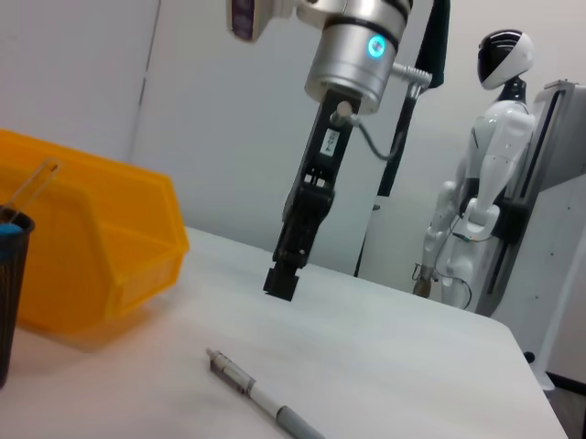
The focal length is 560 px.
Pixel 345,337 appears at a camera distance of twenty-two inches.
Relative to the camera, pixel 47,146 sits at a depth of twenty-one inches.
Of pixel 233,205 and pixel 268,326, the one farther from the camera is pixel 233,205.
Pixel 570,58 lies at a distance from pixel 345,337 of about ninety-four inches.
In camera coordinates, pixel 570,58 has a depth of ninety-seven inches.
